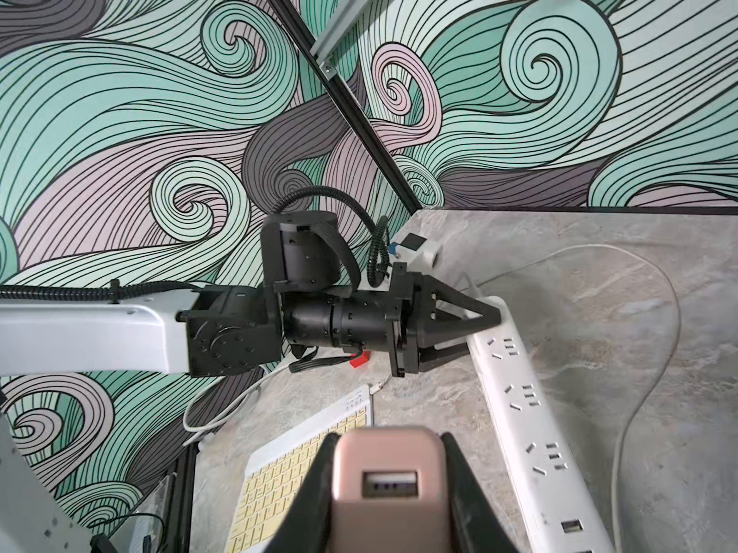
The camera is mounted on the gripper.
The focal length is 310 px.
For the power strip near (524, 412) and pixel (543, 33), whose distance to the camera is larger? pixel (543, 33)
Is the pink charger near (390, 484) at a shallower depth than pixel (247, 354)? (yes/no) yes
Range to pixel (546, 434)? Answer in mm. 211 millimeters
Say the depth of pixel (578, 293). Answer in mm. 328 millimeters
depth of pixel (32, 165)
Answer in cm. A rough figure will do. 55 centimeters
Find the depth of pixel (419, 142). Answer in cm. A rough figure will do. 63 centimeters
